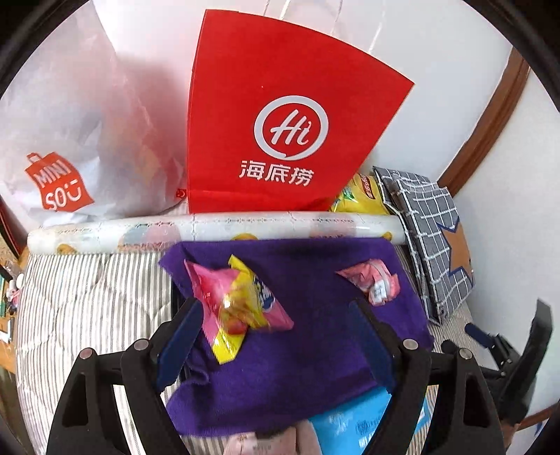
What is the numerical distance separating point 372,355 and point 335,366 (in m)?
0.180

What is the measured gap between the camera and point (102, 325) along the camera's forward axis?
17.4 cm

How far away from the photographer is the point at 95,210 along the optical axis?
18.5 centimetres

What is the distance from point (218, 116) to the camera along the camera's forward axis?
184 mm

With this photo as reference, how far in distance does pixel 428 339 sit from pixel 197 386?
31.1cm

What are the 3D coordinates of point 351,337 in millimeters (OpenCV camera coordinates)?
(98, 124, 249)

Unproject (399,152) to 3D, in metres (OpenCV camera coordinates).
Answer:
(0.286, -0.210, 0.409)

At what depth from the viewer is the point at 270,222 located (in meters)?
0.265

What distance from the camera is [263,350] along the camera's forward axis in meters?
0.215

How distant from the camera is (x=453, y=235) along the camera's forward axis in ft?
1.303

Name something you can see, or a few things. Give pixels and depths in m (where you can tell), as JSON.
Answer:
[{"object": "white Miniso bag", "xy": [70, 140]}, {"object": "purple cloth", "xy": [298, 354], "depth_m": 0.222}, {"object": "rolled mat", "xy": [210, 228], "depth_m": 0.239}, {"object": "crumpled pink snack pack", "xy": [373, 282], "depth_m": 0.261}, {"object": "red paper bag", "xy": [280, 116], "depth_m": 0.197}]

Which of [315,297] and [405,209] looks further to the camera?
[405,209]

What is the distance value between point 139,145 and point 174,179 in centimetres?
9.4

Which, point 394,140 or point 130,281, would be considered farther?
point 394,140

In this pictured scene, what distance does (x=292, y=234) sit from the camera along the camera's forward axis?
0.276 metres

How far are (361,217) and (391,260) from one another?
0.288 feet

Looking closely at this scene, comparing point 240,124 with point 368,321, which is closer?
point 368,321

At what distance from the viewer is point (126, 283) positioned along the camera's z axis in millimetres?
214
